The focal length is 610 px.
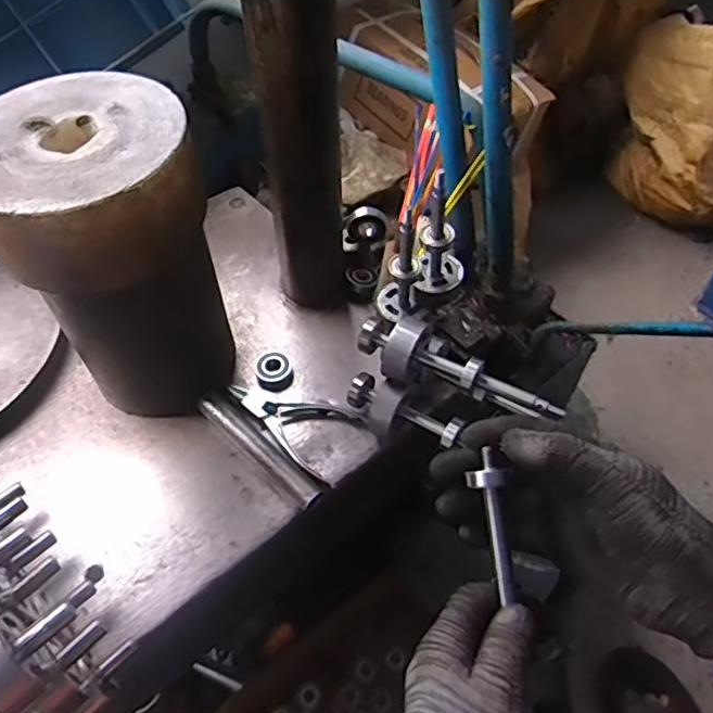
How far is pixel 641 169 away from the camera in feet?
4.320

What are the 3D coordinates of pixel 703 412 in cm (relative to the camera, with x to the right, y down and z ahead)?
(60.4, 9.8, 109.4)

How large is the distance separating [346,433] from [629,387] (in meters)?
0.752

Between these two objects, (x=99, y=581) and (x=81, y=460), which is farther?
(x=81, y=460)

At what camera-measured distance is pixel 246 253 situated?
2.210ft

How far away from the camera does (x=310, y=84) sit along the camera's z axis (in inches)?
16.96

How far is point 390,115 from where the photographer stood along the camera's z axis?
1.077m

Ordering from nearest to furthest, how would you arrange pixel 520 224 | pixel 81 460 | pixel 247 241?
pixel 81 460
pixel 247 241
pixel 520 224

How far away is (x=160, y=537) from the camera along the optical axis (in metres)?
0.480

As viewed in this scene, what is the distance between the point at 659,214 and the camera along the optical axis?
1333 mm

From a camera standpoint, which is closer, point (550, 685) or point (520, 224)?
point (550, 685)

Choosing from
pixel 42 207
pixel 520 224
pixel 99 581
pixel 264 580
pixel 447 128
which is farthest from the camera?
pixel 520 224

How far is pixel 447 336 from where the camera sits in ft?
2.323

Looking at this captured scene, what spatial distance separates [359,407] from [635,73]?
1.004 m

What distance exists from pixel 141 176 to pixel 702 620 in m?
0.388

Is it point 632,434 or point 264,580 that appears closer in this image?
point 264,580

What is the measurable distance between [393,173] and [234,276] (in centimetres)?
28.4

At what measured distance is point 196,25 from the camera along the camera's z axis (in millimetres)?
789

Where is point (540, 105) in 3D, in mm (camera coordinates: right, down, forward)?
(325, -443, 1080)

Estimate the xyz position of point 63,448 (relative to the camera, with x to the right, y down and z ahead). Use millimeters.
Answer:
(-256, 80, 525)

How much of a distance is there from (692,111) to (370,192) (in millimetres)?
705

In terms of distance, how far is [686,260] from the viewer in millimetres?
1302

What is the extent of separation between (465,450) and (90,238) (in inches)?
10.38
